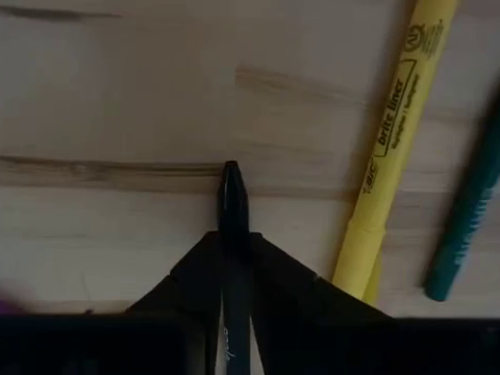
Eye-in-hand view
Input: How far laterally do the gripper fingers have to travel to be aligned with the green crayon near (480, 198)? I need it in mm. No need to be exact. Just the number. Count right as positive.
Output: +85
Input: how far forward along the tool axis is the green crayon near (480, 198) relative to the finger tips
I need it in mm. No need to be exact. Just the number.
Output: 11
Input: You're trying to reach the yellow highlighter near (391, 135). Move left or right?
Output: right
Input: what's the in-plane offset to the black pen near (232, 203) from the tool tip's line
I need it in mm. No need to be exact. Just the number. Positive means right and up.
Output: [-2, +16]
